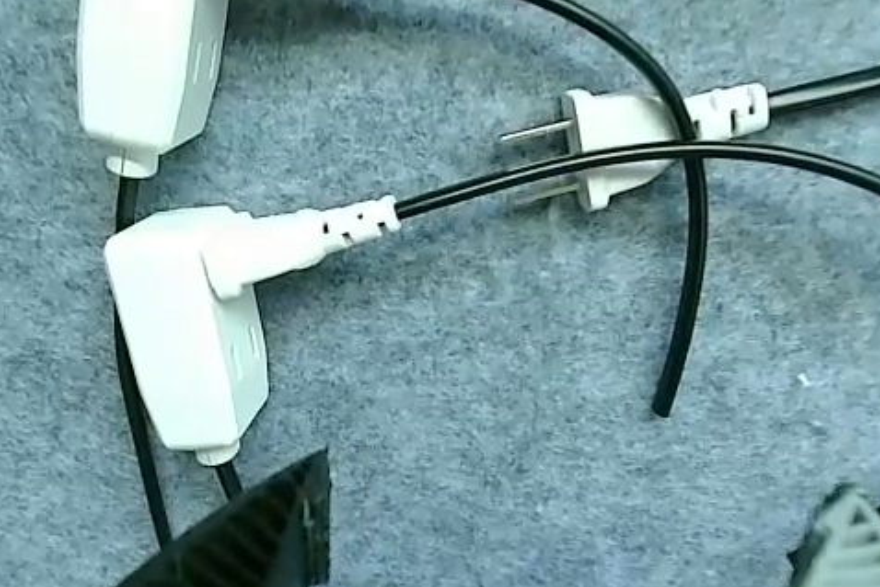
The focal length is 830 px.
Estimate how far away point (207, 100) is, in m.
0.172
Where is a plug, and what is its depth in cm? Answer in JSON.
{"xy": [151, 4], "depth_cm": 14.5}
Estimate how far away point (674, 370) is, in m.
0.189
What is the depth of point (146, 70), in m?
0.151
